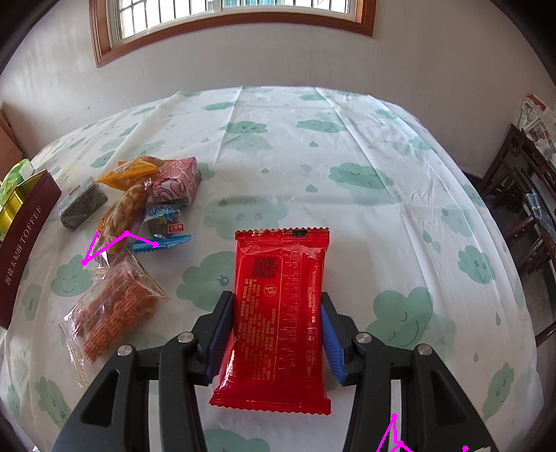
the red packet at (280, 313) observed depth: 11cm
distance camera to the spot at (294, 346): 10cm
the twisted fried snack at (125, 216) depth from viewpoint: 13cm
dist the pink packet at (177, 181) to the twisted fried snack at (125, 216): 5cm
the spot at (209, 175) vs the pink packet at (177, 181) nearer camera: the pink packet at (177, 181)
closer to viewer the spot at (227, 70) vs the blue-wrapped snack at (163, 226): the blue-wrapped snack at (163, 226)
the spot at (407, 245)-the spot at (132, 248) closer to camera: the spot at (132, 248)
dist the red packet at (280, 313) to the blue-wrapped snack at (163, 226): 10cm
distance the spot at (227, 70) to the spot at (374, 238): 112cm
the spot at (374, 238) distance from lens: 16cm
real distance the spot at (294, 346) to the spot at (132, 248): 12cm
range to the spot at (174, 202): 16cm
